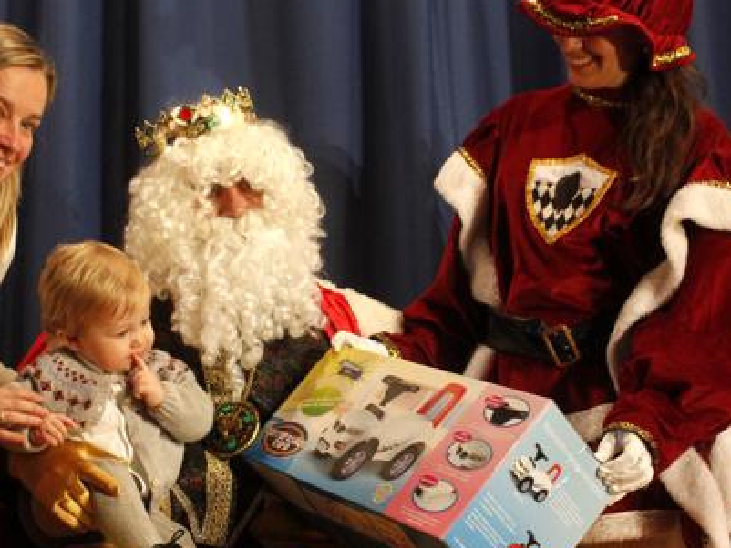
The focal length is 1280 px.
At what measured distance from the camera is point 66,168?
2797 millimetres

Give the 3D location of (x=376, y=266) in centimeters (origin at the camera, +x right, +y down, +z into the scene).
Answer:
(2, -2, 295)

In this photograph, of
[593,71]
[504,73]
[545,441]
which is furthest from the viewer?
[504,73]

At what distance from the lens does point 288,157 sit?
2.66 m

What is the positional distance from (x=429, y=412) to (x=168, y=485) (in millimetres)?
530

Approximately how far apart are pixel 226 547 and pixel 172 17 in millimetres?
1195

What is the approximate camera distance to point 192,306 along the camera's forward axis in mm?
2508

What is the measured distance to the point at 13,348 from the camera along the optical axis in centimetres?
283

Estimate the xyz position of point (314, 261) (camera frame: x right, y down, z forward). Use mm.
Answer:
(-106, -26, 2650)

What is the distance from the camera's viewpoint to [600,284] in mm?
2333

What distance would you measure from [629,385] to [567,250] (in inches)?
10.9

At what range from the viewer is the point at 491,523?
1876 mm

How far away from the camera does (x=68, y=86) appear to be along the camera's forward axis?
2793 mm

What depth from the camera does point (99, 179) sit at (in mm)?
2880

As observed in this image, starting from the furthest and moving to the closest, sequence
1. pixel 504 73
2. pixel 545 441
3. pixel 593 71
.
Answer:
1. pixel 504 73
2. pixel 593 71
3. pixel 545 441

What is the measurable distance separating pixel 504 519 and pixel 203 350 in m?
0.79

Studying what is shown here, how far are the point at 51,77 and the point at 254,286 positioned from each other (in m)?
0.58

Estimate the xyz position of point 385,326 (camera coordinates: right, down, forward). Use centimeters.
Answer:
(4, 11, 267)

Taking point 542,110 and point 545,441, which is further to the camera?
point 542,110

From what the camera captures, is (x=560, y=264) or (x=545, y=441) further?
(x=560, y=264)

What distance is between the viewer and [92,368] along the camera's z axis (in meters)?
2.17

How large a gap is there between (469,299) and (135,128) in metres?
0.87
